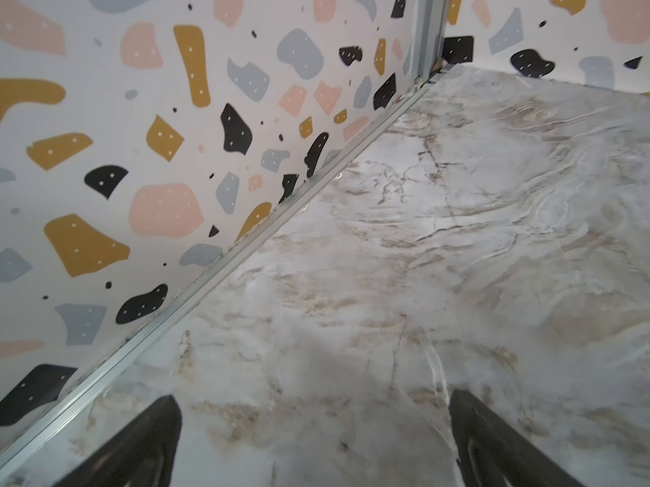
**Estimate depth: the point at (448, 440).**
0.142 m

**What's the depth of the point at (340, 145) in this frame?**
0.385 m

**Depth estimate for the point at (429, 422), please.**
0.148 m

**Can you tell if the point at (29, 240) is closer to the camera than the point at (207, 48)? Reply YES or NO.**
YES

**Camera-to-point at (237, 222) range?**
0.303 m

**What's the distance from my viewpoint to the point at (496, 98)?**
0.326 m

**Quick check: how far is the point at (237, 222) from the point at (448, 440)?**
0.258 m

